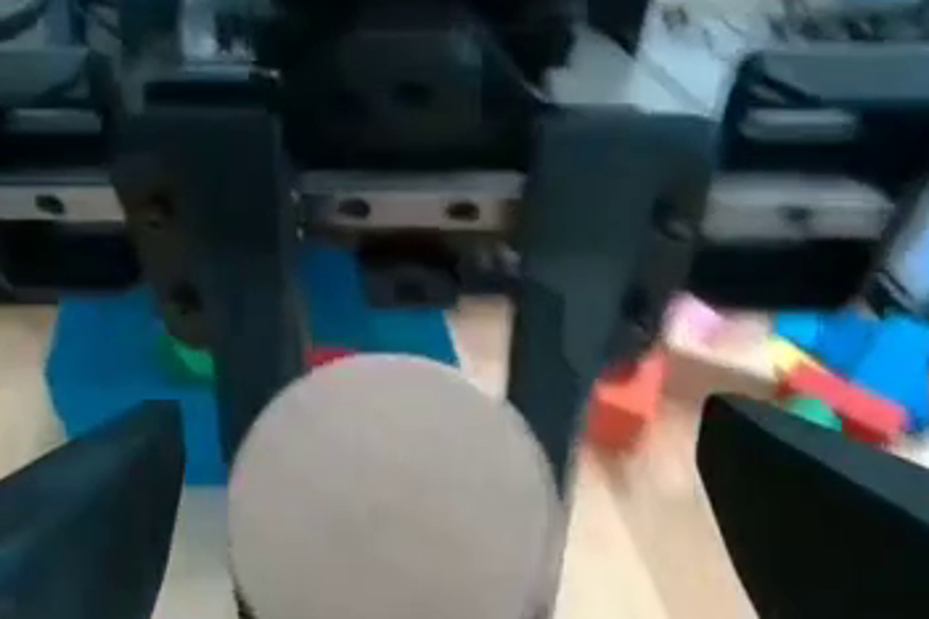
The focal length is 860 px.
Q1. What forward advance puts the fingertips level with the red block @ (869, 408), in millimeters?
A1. 302

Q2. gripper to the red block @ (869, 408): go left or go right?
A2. right

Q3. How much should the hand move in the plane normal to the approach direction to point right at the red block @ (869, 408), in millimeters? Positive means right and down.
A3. [260, 156]

